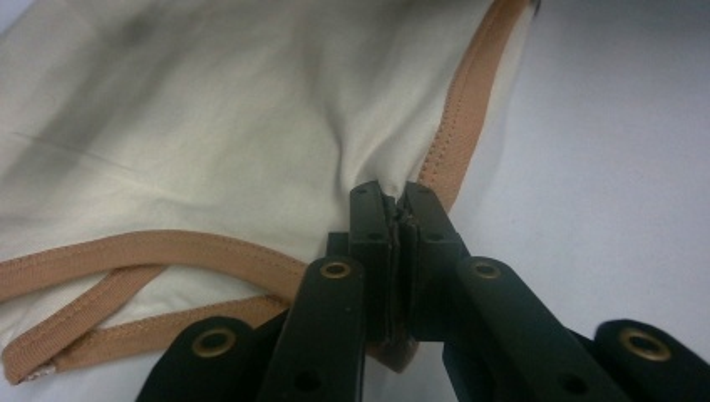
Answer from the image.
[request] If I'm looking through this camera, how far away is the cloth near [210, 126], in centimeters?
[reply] 13.4
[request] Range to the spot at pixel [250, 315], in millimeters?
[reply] 96
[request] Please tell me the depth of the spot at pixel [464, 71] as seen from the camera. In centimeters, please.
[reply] 13.1
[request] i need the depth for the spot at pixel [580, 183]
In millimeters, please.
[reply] 119
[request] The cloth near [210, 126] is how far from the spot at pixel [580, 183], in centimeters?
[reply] 13.0
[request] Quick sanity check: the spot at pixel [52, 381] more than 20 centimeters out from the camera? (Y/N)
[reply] N
